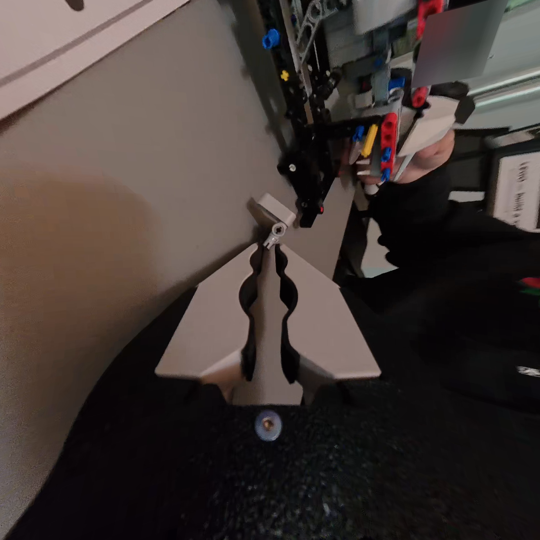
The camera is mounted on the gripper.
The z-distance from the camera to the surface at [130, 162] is 9 centimeters.
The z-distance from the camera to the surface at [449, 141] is 22 centimeters.
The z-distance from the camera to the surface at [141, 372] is 6 centimeters.
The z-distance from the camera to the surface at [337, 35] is 12 centimeters.
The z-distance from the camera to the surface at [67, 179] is 8 centimeters.
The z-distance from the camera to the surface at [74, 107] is 8 centimeters.
